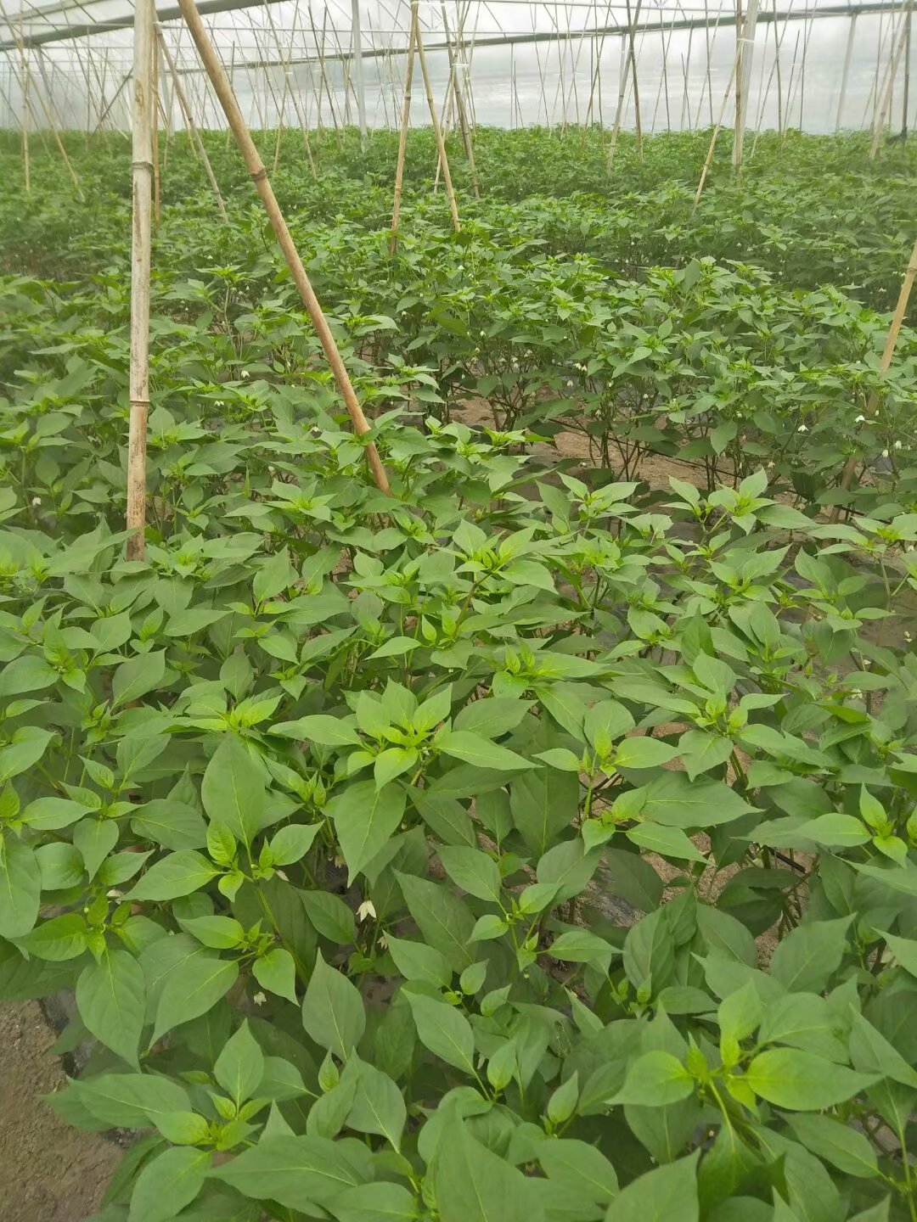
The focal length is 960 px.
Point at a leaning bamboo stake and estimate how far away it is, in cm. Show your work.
Position in the image: (402, 142)
Edge pixels: (391, 252), (411, 19)
Span in pixels = sqrt((411 - 391)^2 + (252 - 19)^2) = 234 px
True span: about 120.0 cm
Distance = focal length * true span / span in pixels = 960 * 120.0 / 234 = 492.3 cm
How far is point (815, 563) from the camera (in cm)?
252.0
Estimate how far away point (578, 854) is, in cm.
189.0
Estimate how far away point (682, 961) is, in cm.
179.2
